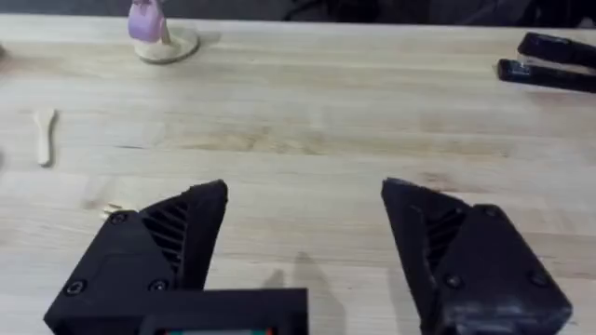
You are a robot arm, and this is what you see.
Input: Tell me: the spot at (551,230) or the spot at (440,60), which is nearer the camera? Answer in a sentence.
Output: Between the spot at (551,230) and the spot at (440,60), the one that comes first in depth is the spot at (551,230).
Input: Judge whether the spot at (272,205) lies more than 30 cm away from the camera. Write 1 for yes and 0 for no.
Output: 1
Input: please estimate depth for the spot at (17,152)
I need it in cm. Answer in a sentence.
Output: The distance between the lens and the spot at (17,152) is 41.6 cm.
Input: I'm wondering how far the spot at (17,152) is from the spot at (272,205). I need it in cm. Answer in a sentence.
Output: Going straight from the spot at (272,205) to the spot at (17,152) covers 32.6 cm.
